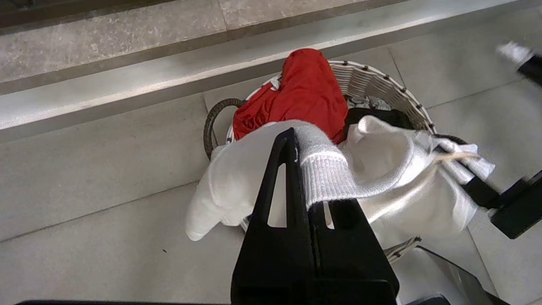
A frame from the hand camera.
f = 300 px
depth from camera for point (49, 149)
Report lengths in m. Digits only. 0.775
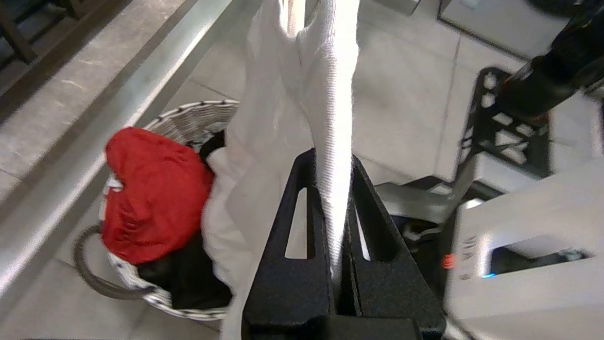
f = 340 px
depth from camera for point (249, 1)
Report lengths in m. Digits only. 1.262
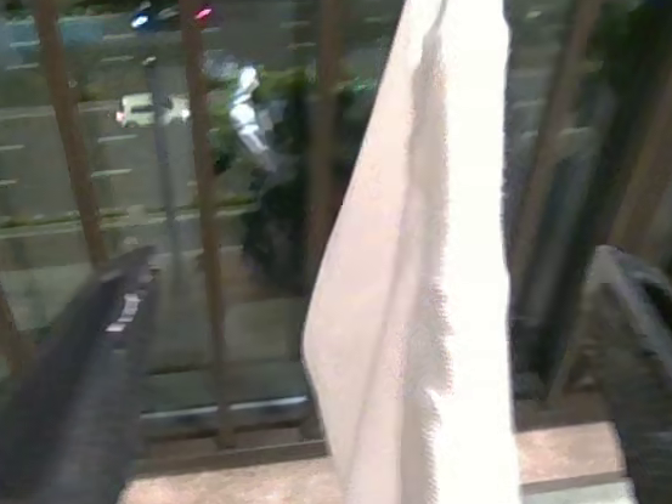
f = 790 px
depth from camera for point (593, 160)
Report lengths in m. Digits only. 1.005
